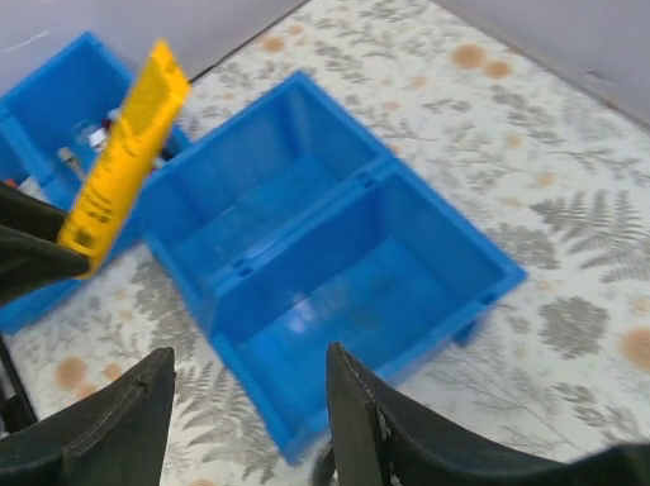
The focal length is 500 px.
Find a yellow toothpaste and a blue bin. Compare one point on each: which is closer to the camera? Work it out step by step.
Yellow toothpaste: at (153, 103), depth ≈ 24.0 cm
Blue bin: at (297, 236), depth ≈ 43.6 cm
Compare the depths: 24.0 < 43.6
Closer: yellow toothpaste
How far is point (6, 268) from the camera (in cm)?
27.7
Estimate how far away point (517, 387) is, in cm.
44.9
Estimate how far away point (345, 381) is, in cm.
11.9
